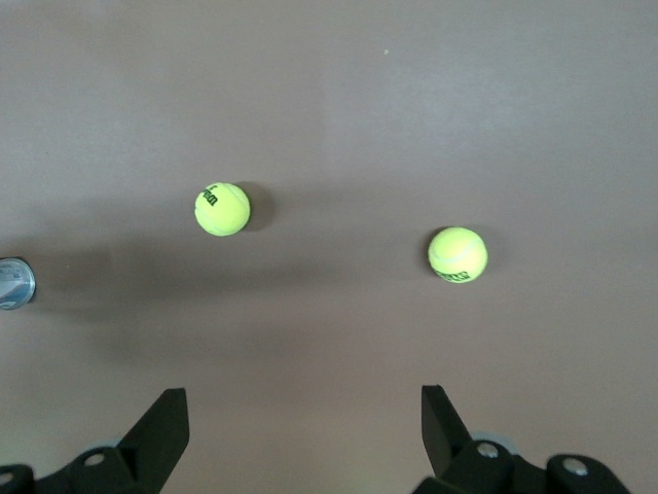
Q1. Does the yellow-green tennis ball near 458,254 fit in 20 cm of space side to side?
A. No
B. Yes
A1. B. Yes

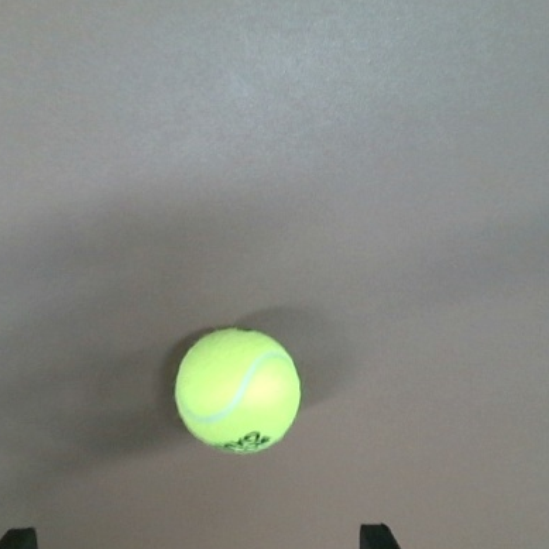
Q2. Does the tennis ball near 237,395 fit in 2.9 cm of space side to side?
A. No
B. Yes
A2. A. No

